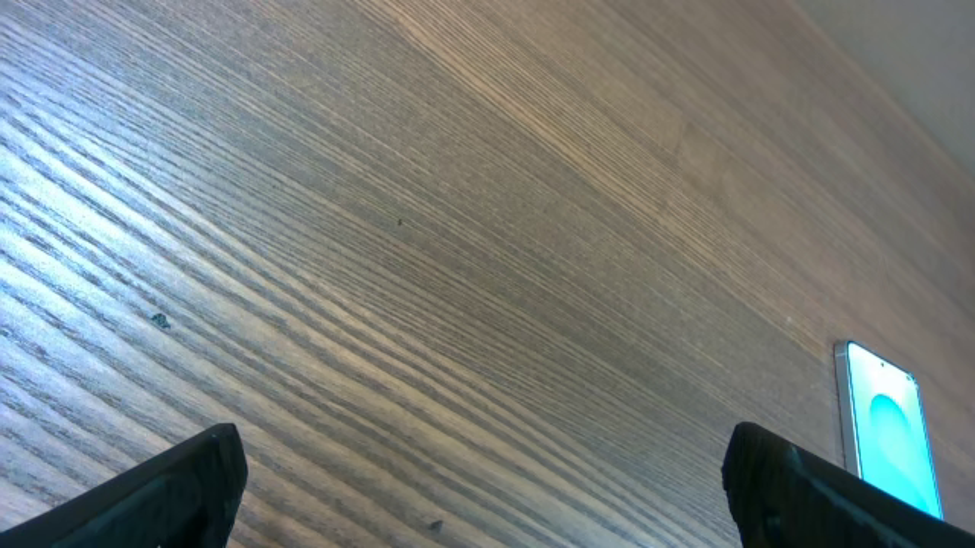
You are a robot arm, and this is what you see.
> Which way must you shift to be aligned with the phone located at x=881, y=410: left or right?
right
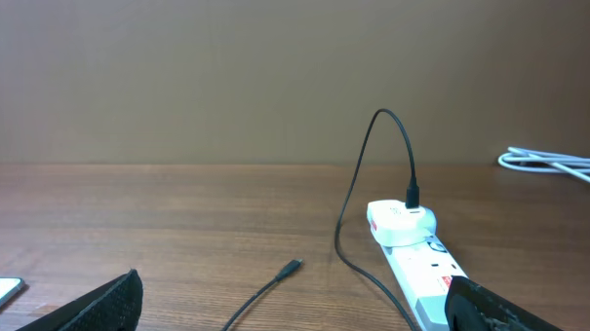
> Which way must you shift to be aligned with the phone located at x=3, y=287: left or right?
left
